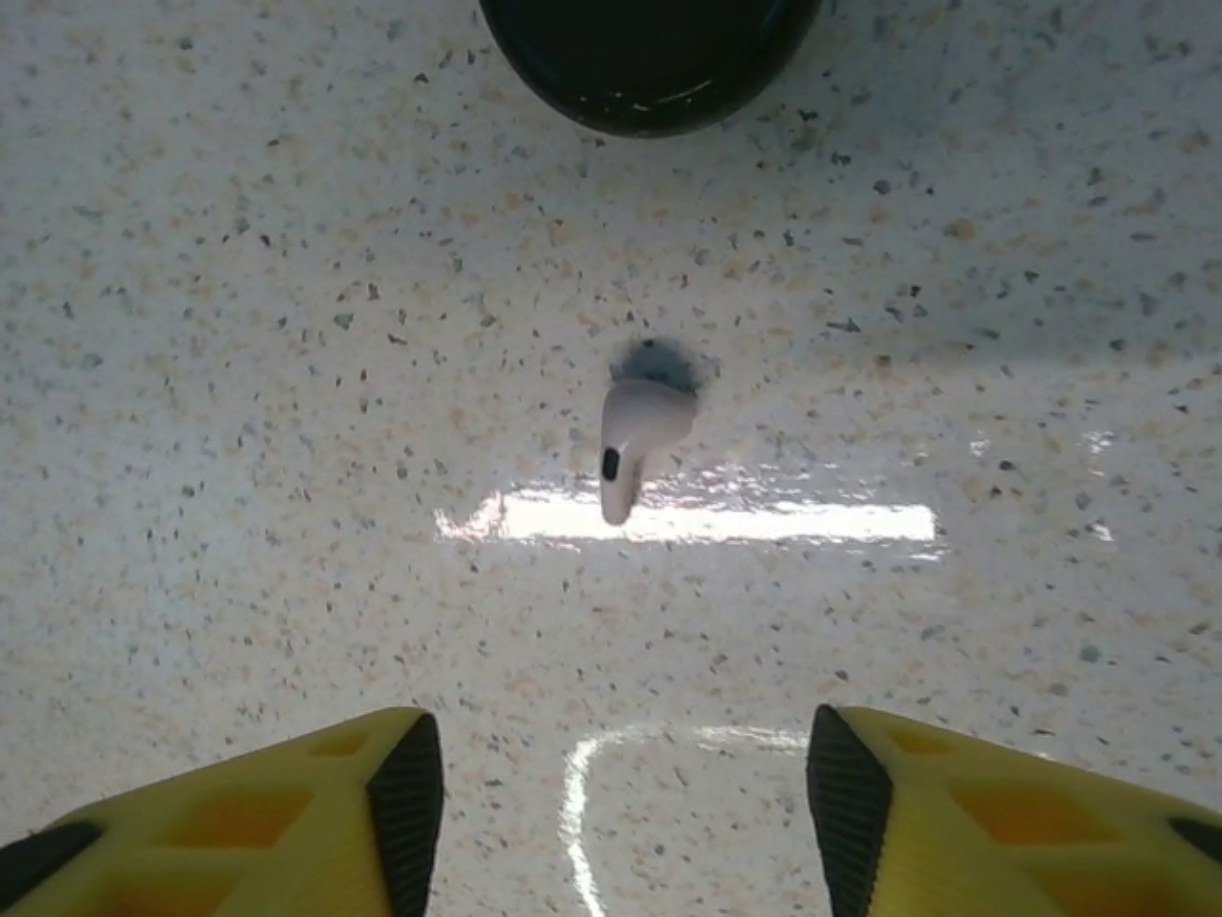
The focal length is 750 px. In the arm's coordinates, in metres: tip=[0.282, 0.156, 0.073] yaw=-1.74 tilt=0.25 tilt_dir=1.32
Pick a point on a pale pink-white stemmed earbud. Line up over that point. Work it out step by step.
Pale pink-white stemmed earbud: pixel (634, 440)
Spot straight below the gripper: (702, 507)
Offset right in the picture ≈ -0.010 m
Offset up in the picture ≈ 0.020 m
Picture right, in the arm's axes = (cos(yaw), sin(yaw)) = (cos(-1.74), sin(-1.74)) = (-0.168, -0.986)
Picture up, in the arm's axes = (-sin(yaw), cos(yaw)) = (0.986, -0.168)
Move = offset right × picture right + offset up × picture up = -0.010 × (-0.168, -0.986) + 0.020 × (0.986, -0.168) = (0.021, 0.007) m
Target = tip + move = (0.282, 0.156) + (0.021, 0.007) = (0.303, 0.163) m
Distance to move = √(0.021² + 0.007²) = 0.022 m
Lined up before the move (within 0.02 m)? 0.022 ≥ 0.02, so no
